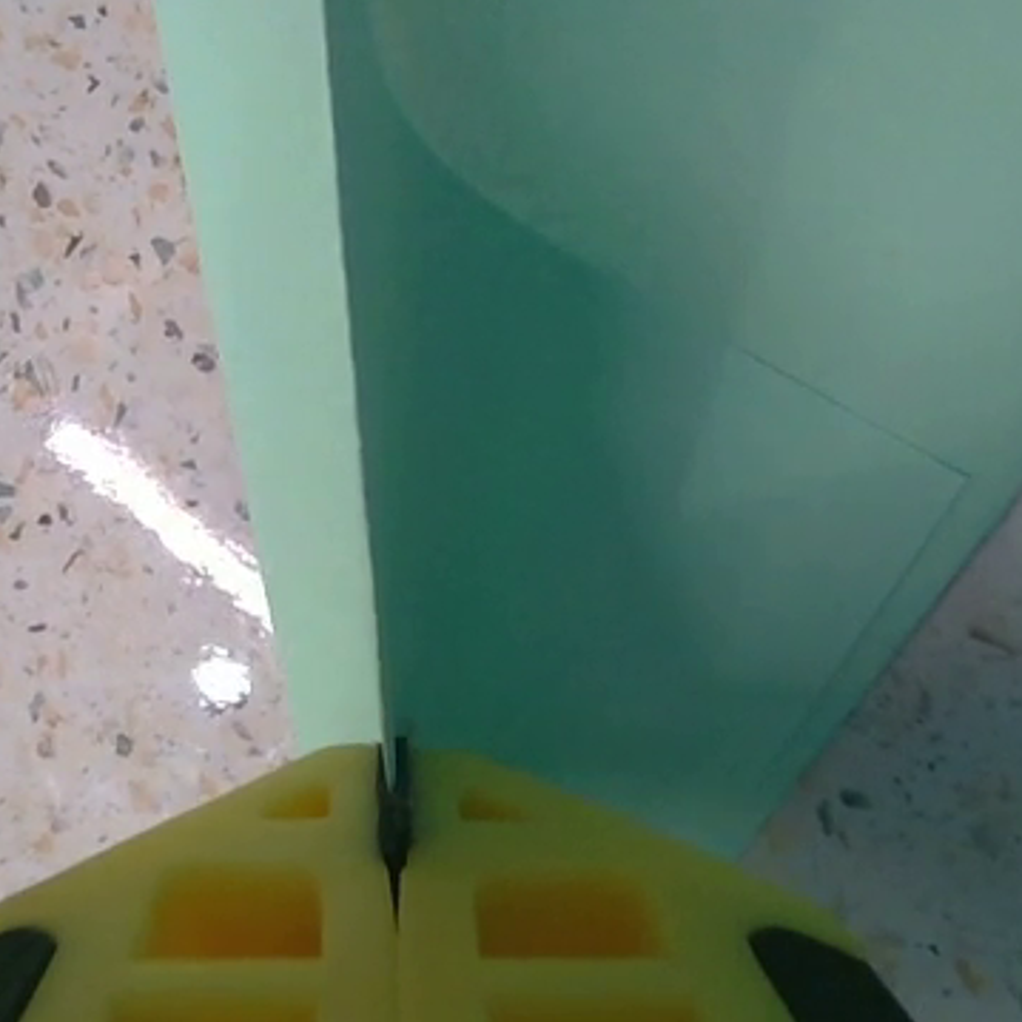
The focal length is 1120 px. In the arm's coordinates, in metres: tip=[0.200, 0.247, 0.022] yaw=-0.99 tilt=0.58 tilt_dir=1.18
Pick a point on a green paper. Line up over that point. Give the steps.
Green paper: at (772, 83)
Going straight down, the gripper lands at: (444, 764)
Gap right in the image: about 0.031 m
Gap up in the image: about 0.061 m
Image right, in the arm's axes = (cos(yaw), sin(yaw)) = (cos(-0.99), sin(-0.99)) = (0.549, -0.836)
Image up, in the arm's axes = (-sin(yaw), cos(yaw)) = (0.836, 0.549)
Move = gap right * image right + gap up * image up = 0.031 * (0.549, -0.836) + 0.061 * (0.836, 0.549) = (0.068, 0.008) m
Goal = tip + move = (0.200, 0.247) + (0.068, 0.008) = (0.268, 0.255) m
Distance to move = sqrt(0.068^2 + 0.008^2) = 0.068 m
Lined up before moving (within 0.02 m)? 0.068 >= 0.02, so no
